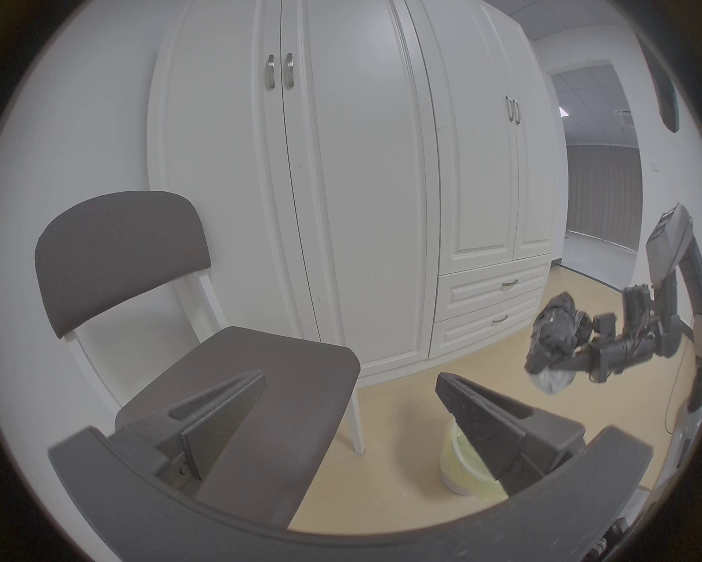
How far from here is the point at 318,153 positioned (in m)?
0.392

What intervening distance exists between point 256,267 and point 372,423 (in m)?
0.631

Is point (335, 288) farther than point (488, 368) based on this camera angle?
No

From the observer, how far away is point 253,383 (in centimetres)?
8.0

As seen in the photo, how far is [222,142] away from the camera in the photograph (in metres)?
0.332

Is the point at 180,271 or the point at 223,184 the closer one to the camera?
the point at 180,271

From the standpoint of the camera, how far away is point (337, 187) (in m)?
0.430

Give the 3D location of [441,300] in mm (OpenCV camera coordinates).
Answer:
(312, 63, 615)

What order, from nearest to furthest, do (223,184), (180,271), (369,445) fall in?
(180,271), (223,184), (369,445)

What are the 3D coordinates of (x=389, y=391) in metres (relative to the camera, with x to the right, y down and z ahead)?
(0.155, 0.439, 0.689)

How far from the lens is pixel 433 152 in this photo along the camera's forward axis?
436mm

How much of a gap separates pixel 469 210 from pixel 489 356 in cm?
68.3

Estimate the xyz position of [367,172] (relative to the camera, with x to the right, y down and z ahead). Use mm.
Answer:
(41, -271, 430)

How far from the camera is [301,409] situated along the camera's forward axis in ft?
0.731

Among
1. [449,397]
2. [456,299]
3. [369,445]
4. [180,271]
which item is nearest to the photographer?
[449,397]

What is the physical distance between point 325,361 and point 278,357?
0.092 metres

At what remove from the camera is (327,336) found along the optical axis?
579mm

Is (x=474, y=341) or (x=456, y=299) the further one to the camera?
(x=474, y=341)

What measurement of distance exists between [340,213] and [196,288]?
0.451 m

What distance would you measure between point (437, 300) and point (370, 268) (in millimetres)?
278

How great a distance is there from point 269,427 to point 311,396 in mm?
73

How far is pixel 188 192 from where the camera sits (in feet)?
1.154

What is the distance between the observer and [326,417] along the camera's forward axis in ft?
0.696
